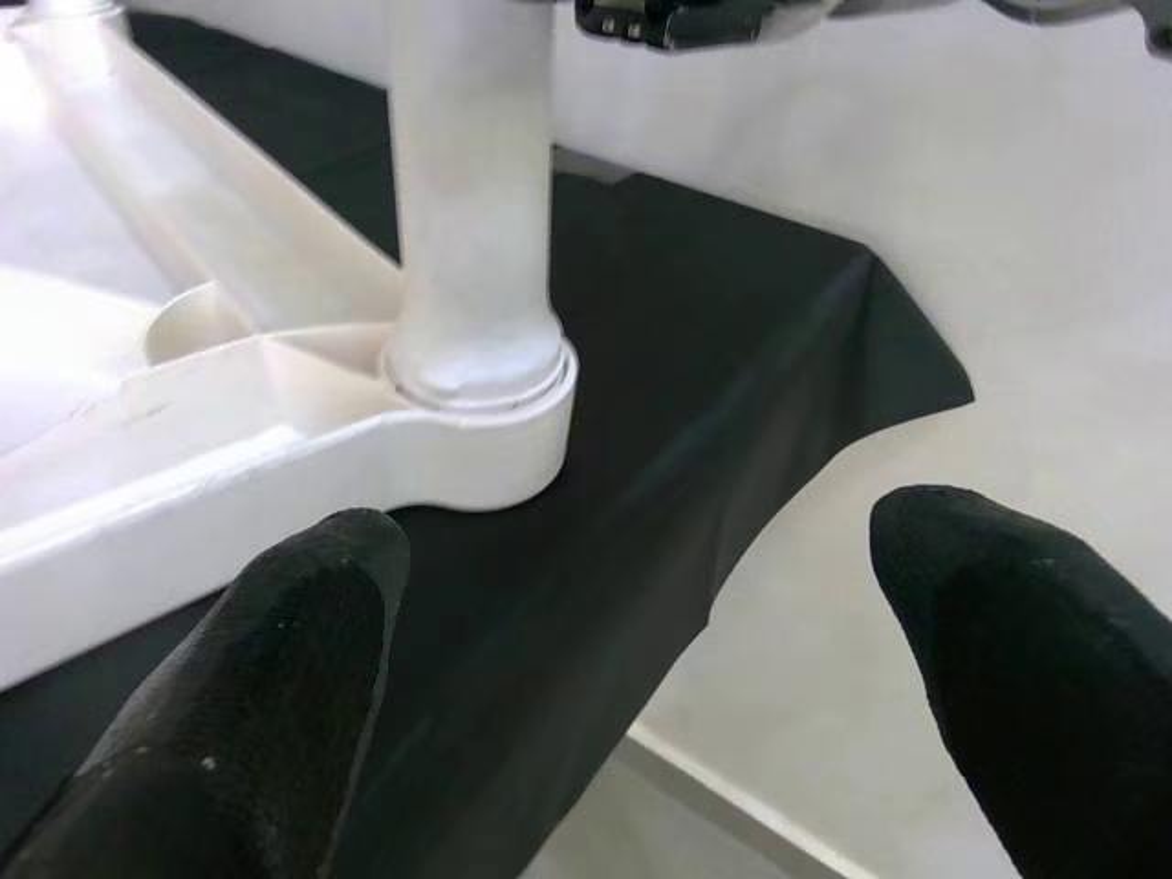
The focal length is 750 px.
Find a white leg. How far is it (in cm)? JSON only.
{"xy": [478, 337], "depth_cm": 23.2}
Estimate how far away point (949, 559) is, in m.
0.084
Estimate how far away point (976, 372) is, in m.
0.410
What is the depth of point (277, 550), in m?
0.079
